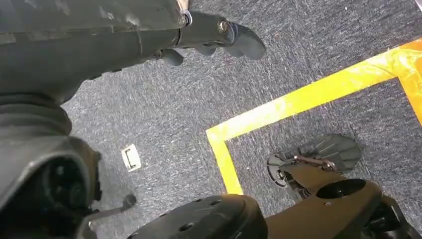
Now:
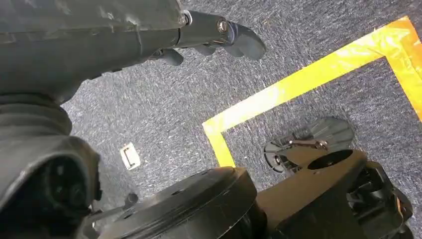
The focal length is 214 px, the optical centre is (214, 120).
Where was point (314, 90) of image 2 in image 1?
[322, 106]
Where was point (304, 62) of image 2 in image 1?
[313, 77]
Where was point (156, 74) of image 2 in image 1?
[162, 78]
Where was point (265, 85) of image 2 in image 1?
[272, 97]
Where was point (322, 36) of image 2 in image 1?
[334, 52]
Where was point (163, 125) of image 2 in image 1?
[167, 129]
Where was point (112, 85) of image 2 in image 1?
[118, 85]
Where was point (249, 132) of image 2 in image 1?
[253, 143]
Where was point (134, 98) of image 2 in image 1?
[139, 100]
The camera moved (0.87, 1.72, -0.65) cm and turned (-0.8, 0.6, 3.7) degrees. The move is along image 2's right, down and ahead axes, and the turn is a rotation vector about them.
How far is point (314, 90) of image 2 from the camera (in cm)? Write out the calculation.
In image 1: (322, 106)
Lens distortion: small
With the camera's turn undone = (322, 106) rotated by (0.8, -0.6, -3.7) degrees = (318, 96)
Parallax in y = 96 − 90 = 6 px, too small to triangulate
Estimated depth ≈ 58.3 cm
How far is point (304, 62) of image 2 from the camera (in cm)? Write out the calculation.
In image 1: (313, 77)
Lens distortion: small
With the camera's turn undone = (313, 77) rotated by (0.8, -0.6, -3.7) degrees = (308, 68)
Parallax in y = 68 − 62 = 6 px, too small to triangulate
Estimated depth ≈ 58.8 cm
